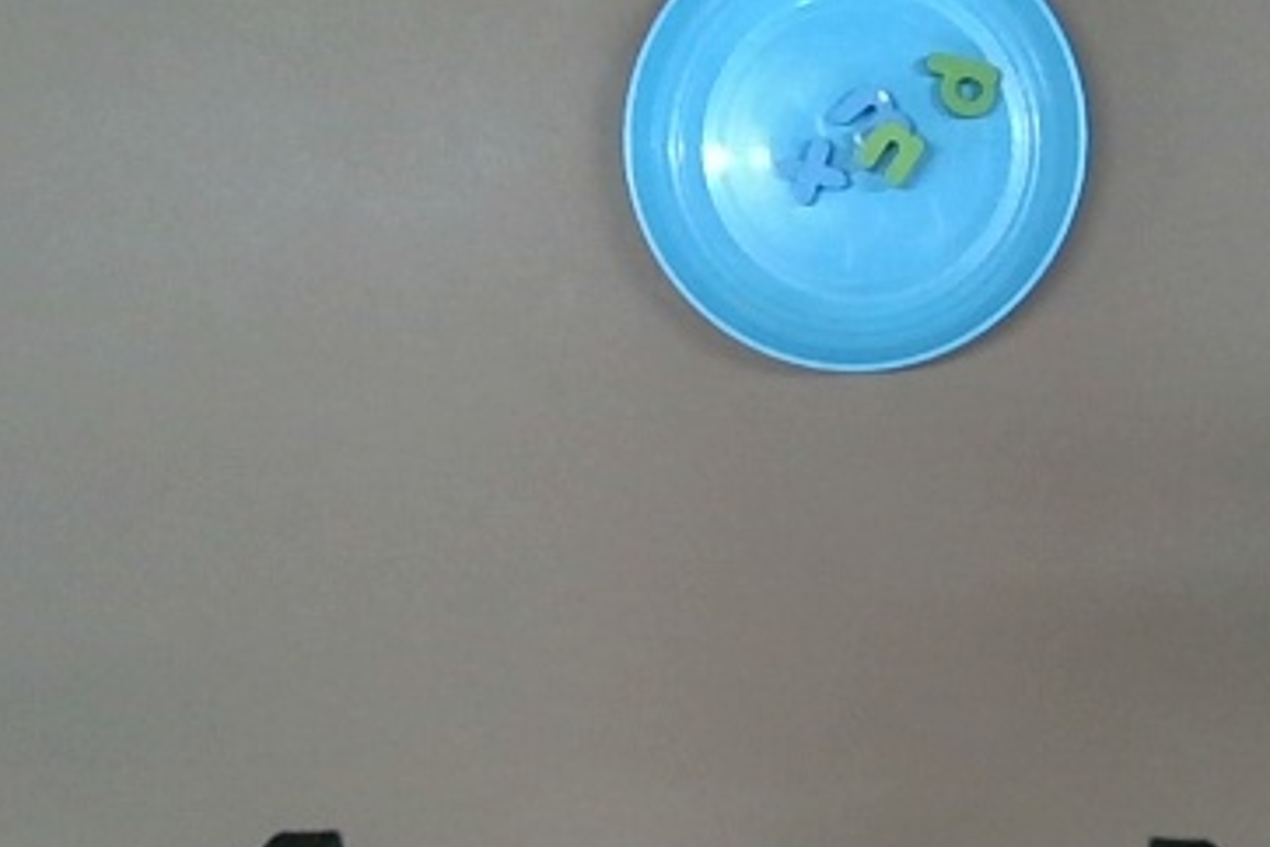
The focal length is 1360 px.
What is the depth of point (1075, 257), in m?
0.61
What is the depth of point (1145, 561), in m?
0.62
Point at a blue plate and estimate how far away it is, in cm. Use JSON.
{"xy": [855, 117], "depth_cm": 59.7}
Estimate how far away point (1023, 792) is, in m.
0.64
